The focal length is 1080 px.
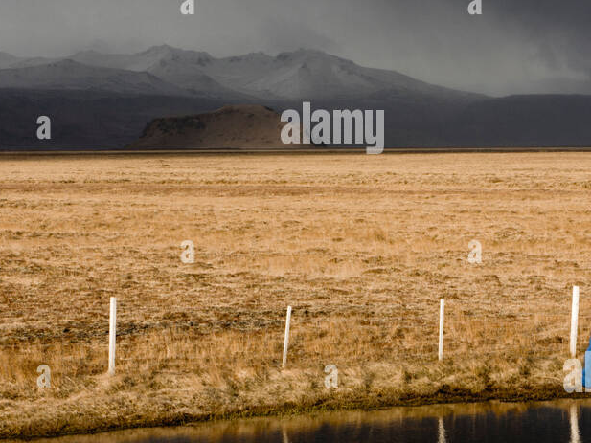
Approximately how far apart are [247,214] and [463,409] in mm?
43860

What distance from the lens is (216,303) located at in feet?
94.4

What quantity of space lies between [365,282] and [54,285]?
30.8 ft

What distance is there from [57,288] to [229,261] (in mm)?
8042

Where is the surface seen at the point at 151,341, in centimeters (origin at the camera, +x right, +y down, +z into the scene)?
(-295, 246, 2251)

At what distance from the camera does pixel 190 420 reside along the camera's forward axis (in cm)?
1664

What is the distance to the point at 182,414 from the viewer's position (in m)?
16.8

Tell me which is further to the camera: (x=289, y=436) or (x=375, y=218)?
(x=375, y=218)

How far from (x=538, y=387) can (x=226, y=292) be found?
14.2 meters

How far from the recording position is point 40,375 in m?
18.7

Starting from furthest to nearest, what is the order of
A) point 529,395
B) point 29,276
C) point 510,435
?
point 29,276, point 529,395, point 510,435

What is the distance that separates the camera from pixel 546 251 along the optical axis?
41.7m

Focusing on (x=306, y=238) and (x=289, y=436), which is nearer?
(x=289, y=436)

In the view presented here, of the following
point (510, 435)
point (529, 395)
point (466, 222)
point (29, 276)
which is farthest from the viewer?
point (466, 222)

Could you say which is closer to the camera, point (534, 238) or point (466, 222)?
point (534, 238)

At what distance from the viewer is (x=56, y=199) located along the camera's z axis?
2885 inches

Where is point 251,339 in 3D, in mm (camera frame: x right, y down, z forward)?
(-911, 2446, 22676)

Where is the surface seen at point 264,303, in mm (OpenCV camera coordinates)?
(-806, 2178, 28843)

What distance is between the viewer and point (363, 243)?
45109mm

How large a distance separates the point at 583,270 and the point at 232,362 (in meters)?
18.9

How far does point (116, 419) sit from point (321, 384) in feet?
11.8

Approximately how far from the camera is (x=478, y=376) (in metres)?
18.8

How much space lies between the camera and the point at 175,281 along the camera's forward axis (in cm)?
3329
